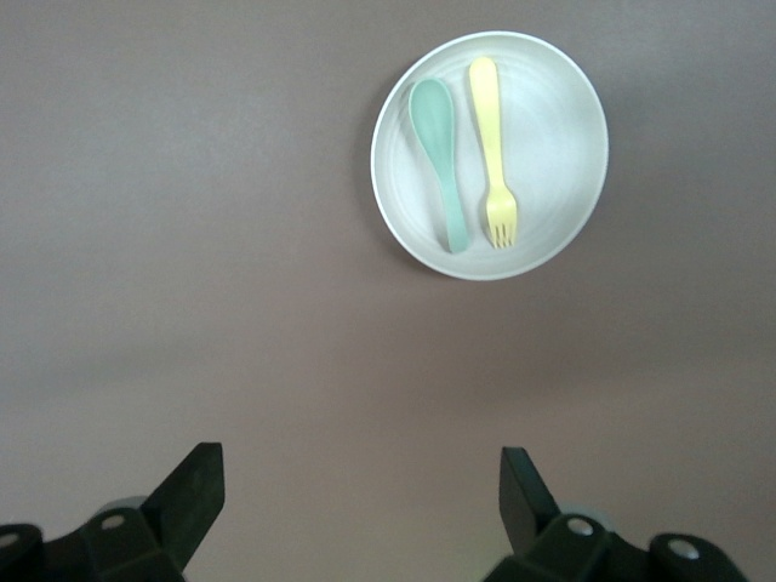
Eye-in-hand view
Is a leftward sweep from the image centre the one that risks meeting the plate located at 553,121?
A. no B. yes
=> A
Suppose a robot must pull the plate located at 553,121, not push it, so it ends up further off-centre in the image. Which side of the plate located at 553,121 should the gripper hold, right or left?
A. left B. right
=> B
